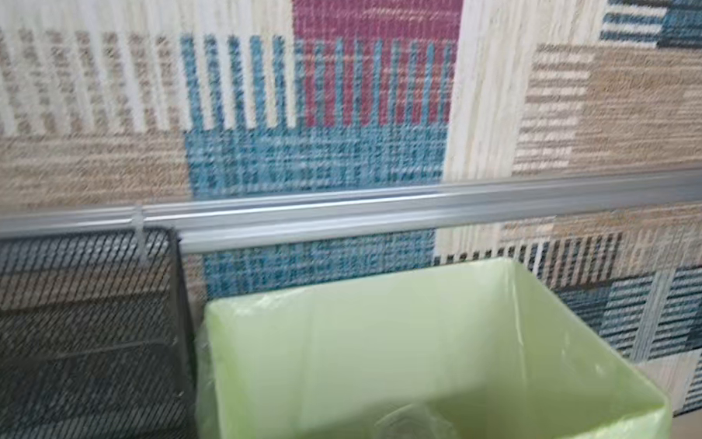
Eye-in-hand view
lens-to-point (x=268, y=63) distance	40.3 centimetres.
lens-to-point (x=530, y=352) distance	45.8 centimetres.
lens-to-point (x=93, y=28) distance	37.0 centimetres.
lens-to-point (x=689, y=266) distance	62.9 centimetres.
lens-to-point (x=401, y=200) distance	43.7 centimetres.
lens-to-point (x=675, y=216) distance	58.4 centimetres.
